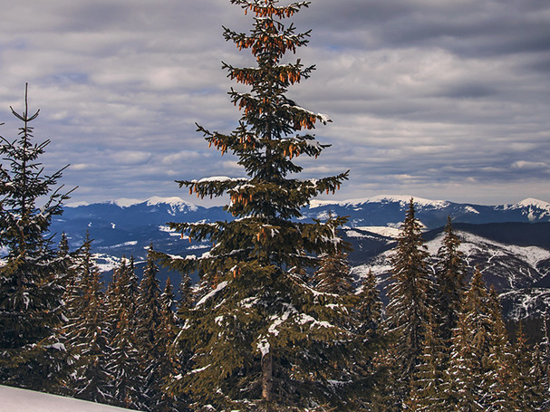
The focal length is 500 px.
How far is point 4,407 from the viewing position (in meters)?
8.02

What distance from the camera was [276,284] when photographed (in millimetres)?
13339

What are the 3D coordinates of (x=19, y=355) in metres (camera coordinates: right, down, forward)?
(-7.57, 4.42, 14.68)

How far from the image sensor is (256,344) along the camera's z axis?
1232cm

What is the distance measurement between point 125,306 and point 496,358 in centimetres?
2915

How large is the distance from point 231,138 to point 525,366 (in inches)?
1453

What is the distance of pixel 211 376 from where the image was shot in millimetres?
13202

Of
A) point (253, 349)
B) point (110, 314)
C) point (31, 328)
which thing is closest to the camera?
point (253, 349)

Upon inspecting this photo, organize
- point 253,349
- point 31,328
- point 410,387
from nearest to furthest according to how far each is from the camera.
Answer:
point 253,349 < point 31,328 < point 410,387

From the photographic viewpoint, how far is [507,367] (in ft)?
111

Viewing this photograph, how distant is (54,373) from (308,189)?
10.4 m

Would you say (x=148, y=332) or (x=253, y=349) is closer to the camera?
(x=253, y=349)

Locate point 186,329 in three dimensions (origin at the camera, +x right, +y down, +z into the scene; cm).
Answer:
(-244, 337, 1366)

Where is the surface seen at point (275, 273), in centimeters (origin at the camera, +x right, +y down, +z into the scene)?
(-1, 176, 1313)

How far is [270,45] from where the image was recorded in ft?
43.6

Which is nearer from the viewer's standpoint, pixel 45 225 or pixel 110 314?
pixel 45 225

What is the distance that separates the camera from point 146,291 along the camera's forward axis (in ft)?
144

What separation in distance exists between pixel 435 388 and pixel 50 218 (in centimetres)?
2293

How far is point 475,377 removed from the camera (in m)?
28.2

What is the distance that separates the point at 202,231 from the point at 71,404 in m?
5.16

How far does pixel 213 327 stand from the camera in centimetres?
1311

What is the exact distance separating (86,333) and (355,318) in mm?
29096
